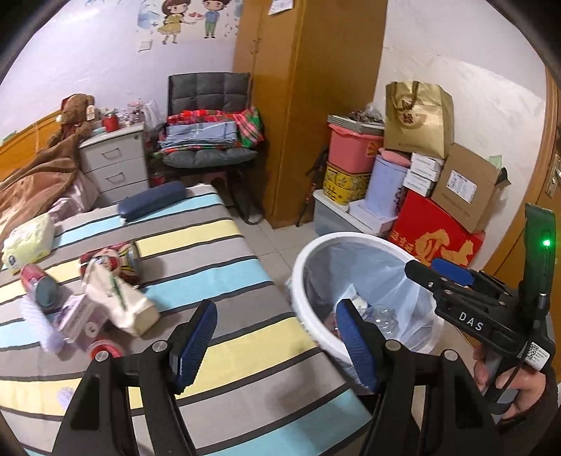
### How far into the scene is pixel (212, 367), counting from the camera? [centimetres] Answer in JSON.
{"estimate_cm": 17.3}

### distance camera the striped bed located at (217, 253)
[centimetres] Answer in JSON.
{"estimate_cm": 29.2}

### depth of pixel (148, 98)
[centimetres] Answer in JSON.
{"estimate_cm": 92.7}

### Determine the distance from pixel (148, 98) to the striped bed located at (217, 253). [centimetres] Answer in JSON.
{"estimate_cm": 134.3}

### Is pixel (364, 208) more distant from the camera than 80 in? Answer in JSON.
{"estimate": false}

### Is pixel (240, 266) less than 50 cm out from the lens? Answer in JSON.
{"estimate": true}

